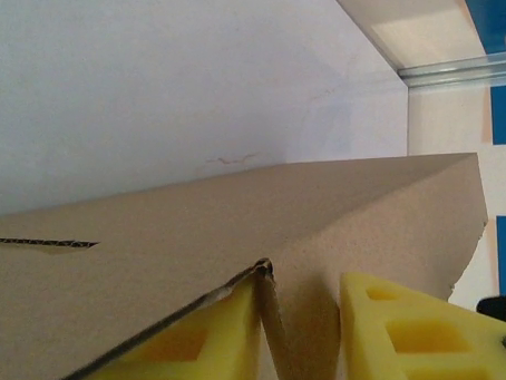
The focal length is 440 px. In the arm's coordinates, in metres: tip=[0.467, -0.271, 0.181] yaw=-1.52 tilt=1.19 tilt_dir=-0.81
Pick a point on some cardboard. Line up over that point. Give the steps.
Cardboard: pixel (30, 320)
Spot straight below the gripper: (299, 293)
Error right in the image ~ -0.045 m
Error up in the image ~ 0.001 m
Image right, in the arm's axes = (cos(yaw), sin(yaw)) = (cos(-1.52), sin(-1.52)) = (0.051, -0.999)
Image up, in the arm's axes = (-sin(yaw), cos(yaw)) = (0.999, 0.051)
Move = error right * image right + error up * image up = -0.045 * (0.051, -0.999) + 0.001 * (0.999, 0.051) = (-0.001, 0.045) m
New position = tip + move = (0.467, -0.271) + (-0.001, 0.045) = (0.466, -0.226) m
Distance to move = sqrt((-0.001)**2 + 0.045**2) = 0.045 m
Already lined up (within 0.02 m)? 0.045 >= 0.02, so no
